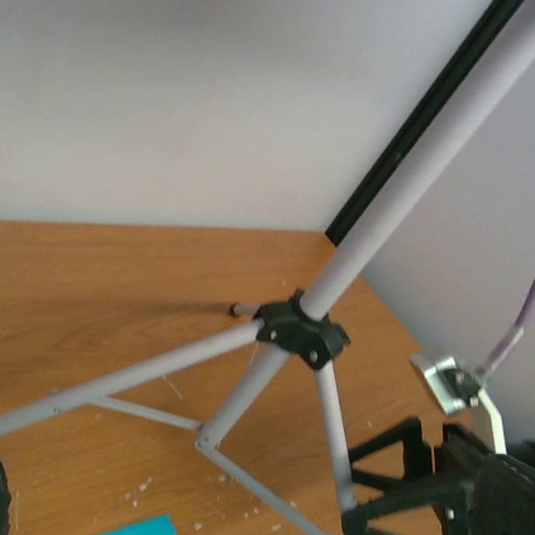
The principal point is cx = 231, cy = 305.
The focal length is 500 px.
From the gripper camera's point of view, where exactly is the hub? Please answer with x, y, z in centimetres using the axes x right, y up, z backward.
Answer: [4.6, -1.9, -32.4]
